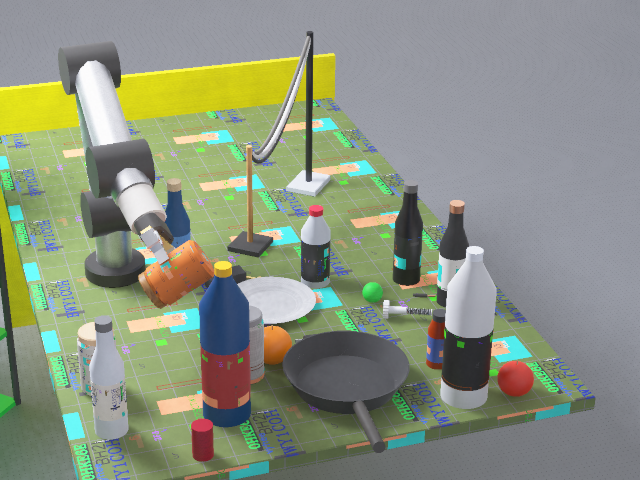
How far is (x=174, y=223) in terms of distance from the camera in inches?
108.15

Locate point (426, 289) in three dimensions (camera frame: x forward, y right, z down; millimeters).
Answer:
(2807, 228, 106)

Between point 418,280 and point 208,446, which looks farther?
point 418,280

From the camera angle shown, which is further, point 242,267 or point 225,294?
point 242,267

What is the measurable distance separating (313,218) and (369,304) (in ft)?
0.71

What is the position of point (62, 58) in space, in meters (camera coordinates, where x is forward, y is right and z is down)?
(2.697, -0.530, -0.374)

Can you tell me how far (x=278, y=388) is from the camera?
2474 millimetres

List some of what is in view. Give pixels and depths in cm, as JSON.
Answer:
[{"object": "ball", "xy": [372, 292], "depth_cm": 272.9}]

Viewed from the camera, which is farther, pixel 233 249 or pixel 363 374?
pixel 233 249

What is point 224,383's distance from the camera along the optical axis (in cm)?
231.9

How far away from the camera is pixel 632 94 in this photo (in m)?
5.42

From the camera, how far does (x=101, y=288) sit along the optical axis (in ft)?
9.17

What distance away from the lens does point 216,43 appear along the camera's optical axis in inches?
232.55

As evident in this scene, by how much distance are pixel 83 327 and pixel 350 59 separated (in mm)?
3511

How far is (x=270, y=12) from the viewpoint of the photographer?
630.0cm

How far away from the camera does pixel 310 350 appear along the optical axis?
100.32 inches

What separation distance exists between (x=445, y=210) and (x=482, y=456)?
1356mm

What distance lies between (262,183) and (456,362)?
3.361 feet
